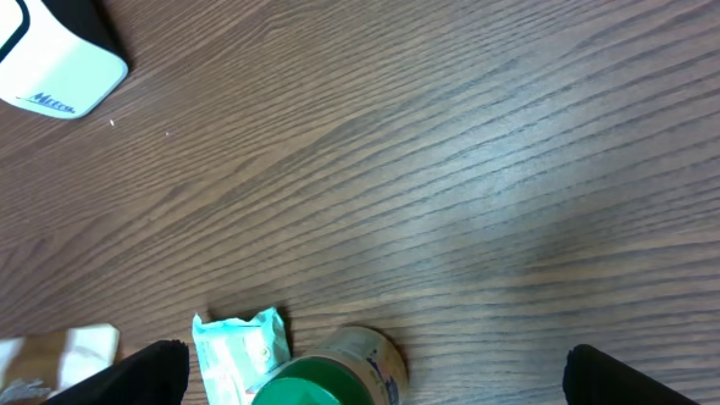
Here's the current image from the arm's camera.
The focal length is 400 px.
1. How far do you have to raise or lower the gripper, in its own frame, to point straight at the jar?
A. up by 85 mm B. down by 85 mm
B. down by 85 mm
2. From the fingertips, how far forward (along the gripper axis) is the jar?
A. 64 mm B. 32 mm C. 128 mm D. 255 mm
A. 64 mm
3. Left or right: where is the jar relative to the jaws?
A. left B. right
A. left
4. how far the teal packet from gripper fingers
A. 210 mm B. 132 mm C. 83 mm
A. 210 mm
